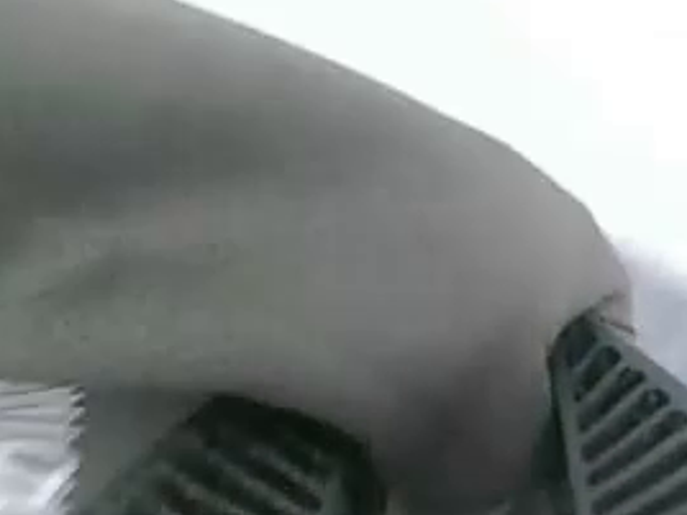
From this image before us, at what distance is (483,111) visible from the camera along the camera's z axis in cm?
59.7

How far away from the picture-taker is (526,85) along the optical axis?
586 millimetres

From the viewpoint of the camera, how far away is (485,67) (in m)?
0.582

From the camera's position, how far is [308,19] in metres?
0.571
